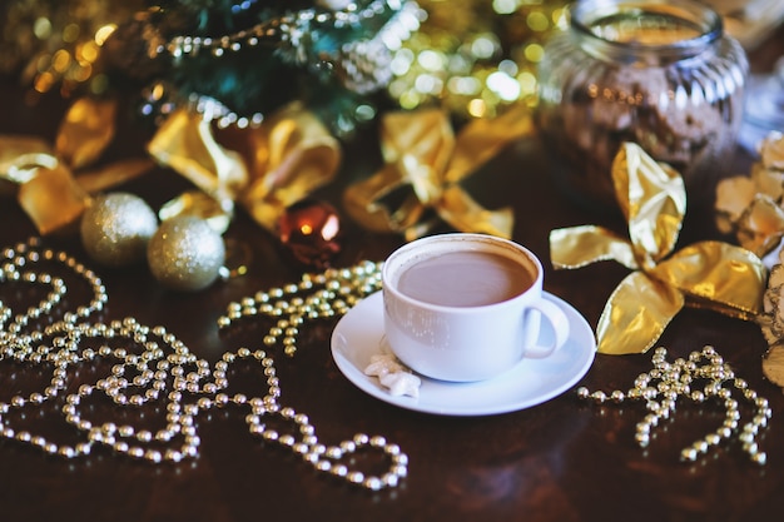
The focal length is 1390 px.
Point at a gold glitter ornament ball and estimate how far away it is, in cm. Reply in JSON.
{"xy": [185, 253], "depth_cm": 92.3}
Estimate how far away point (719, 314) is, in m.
0.906
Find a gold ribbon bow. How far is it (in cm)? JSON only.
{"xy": [658, 258], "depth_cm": 93.9}
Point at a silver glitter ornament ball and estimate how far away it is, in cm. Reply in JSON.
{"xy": [118, 229], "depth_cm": 95.5}
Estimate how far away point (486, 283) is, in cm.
82.8
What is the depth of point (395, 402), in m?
0.803
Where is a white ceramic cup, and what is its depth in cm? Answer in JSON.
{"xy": [465, 323], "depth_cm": 78.9}
